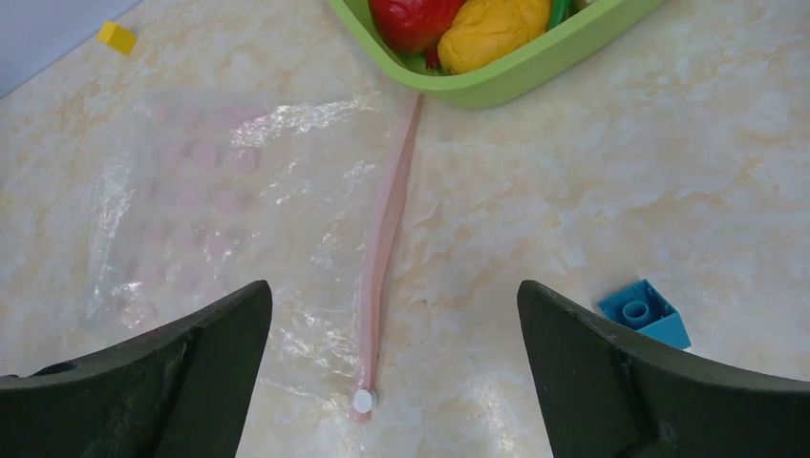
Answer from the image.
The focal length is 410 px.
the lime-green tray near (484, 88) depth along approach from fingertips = 0.149 m
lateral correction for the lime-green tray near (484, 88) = right
